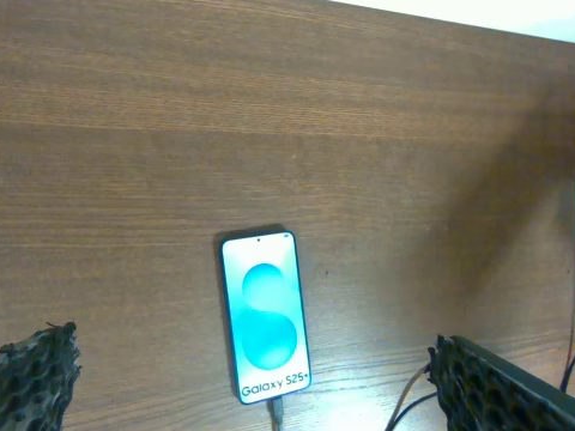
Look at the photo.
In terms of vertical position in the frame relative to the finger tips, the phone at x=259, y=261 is further up.
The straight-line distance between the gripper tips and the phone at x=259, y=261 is 27.7 cm.
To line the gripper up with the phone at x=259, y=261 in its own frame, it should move 0.2 cm left and 13.0 cm down.
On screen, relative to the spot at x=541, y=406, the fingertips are higher.
